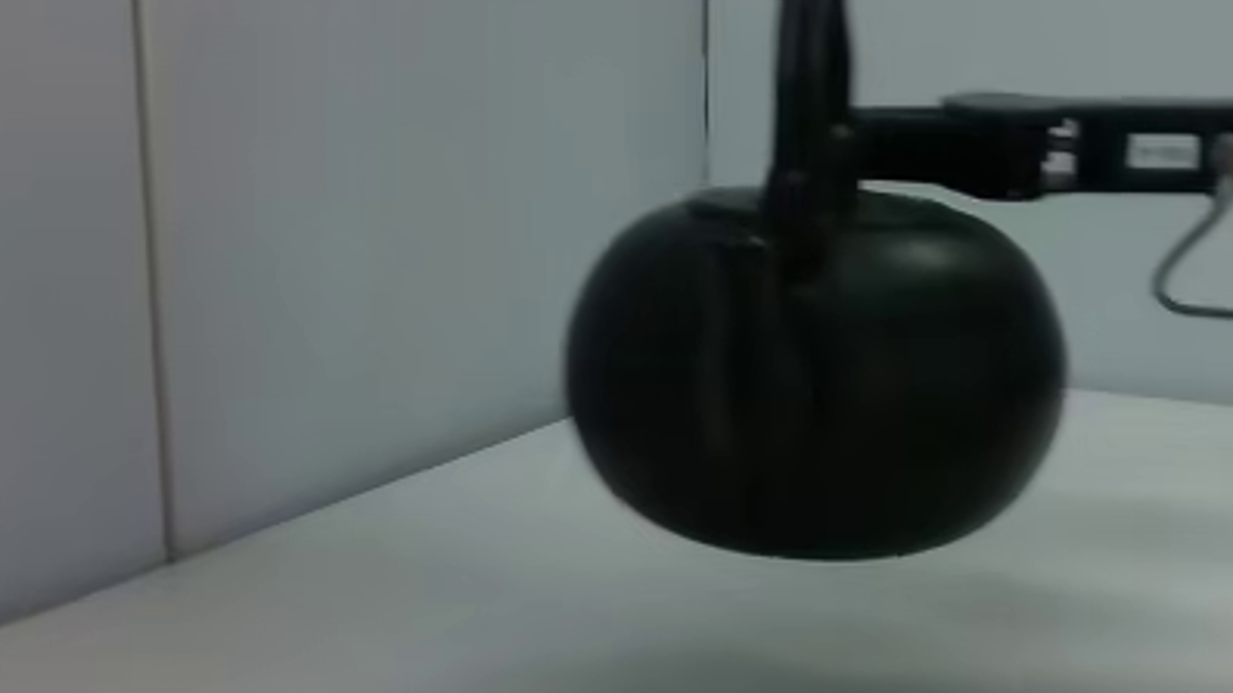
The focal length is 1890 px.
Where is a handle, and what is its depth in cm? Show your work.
Location: (812, 100)
Edges: (775, 110), (853, 117)
Span in pixels = sqrt((853 - 775)**2 + (117 - 110)**2) = 78 px
Real span ~ 1.8 cm
Distance = focal length * real span / span in pixels = 1890 * 1.8 / 78 = 43.6 cm
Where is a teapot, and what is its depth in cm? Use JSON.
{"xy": [818, 377], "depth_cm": 42.4}
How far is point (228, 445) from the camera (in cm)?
69.3
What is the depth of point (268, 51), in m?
0.688
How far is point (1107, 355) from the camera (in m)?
0.913
